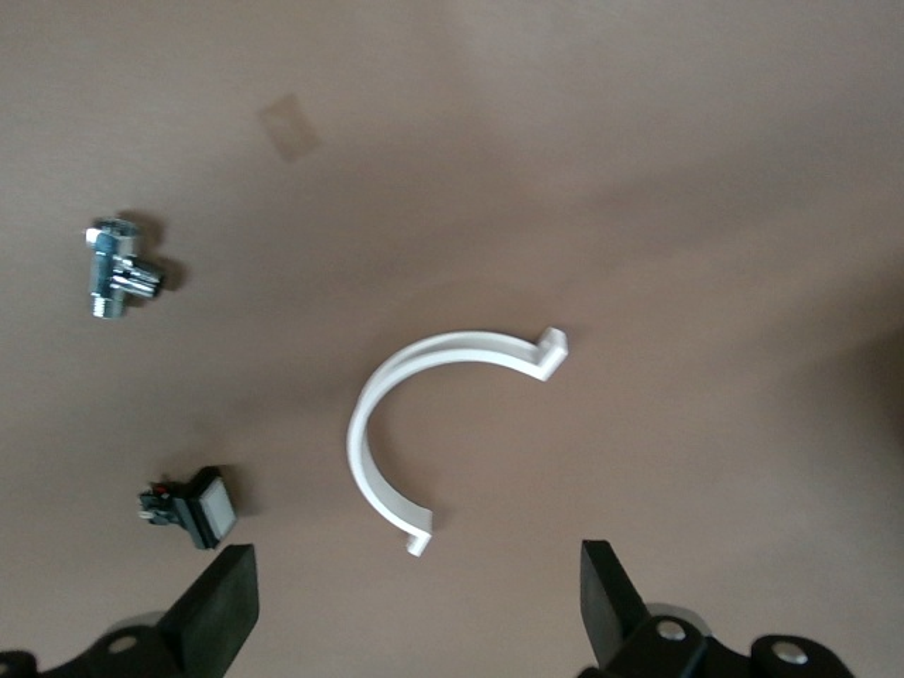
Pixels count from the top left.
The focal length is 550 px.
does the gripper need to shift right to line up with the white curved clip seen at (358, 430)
No
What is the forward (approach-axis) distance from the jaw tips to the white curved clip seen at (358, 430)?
Approx. 19.3 cm.
